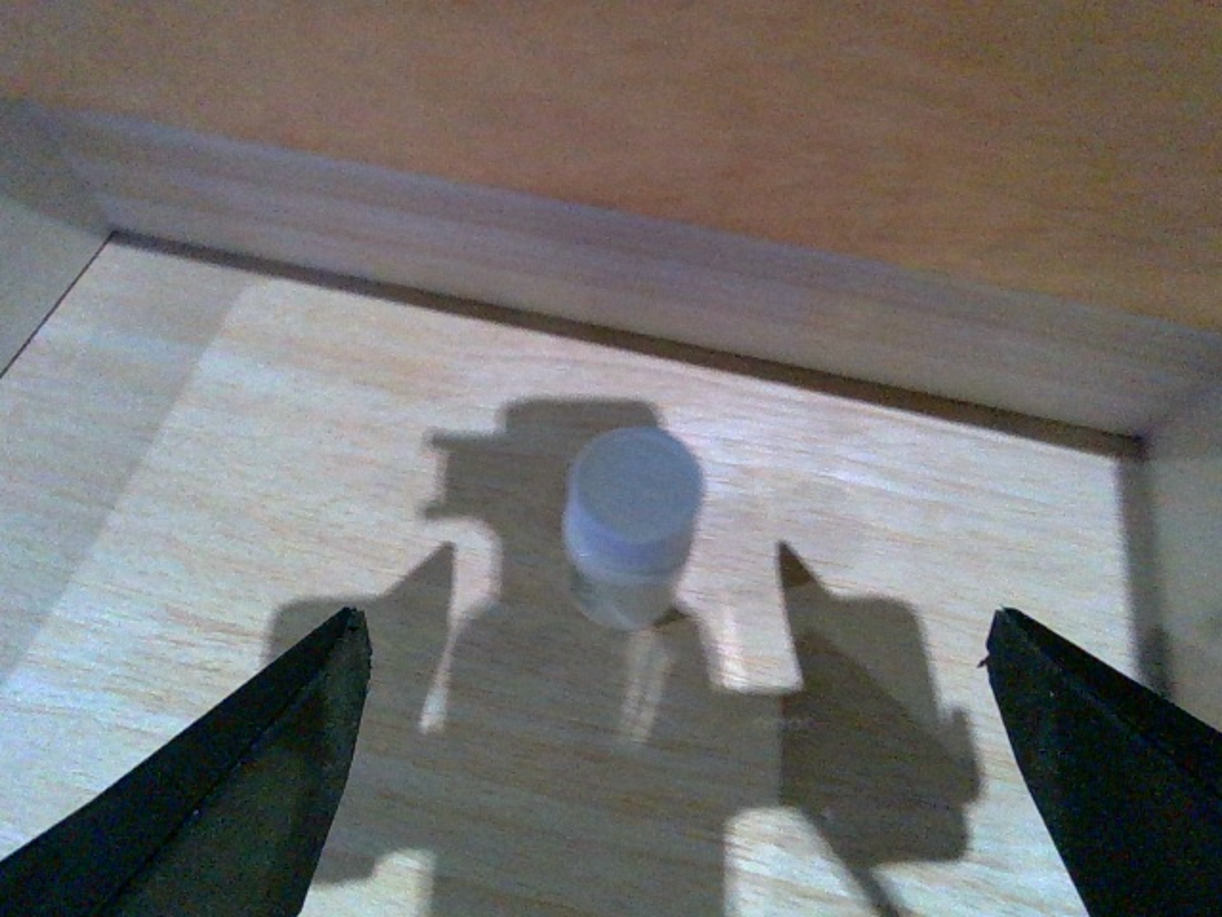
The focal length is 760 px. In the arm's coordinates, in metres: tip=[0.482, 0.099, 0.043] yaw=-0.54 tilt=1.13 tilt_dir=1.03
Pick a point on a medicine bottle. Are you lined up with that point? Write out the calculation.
Medicine bottle: pixel (631, 526)
Where the gripper would land if lowered straight down: (638, 779)
Error right in the picture ~ -0.005 m
Error up in the picture ~ 0.031 m
Picture right, in the arm's axes = (cos(yaw), sin(yaw)) = (cos(-0.54), sin(-0.54)) = (0.858, -0.514)
Picture up, in the arm's axes = (-sin(yaw), cos(yaw)) = (0.514, 0.858)
Move = error right * picture right + error up * picture up = -0.005 * (0.858, -0.514) + 0.031 * (0.514, 0.858) = (0.012, 0.029) m
New position = tip + move = (0.482, 0.099) + (0.012, 0.029) = (0.494, 0.128) m
Length of the move = sqrt(0.012**2 + 0.029**2) = 0.031 m
Lined up (within 0.02 m)? 0.031 >= 0.02, so no
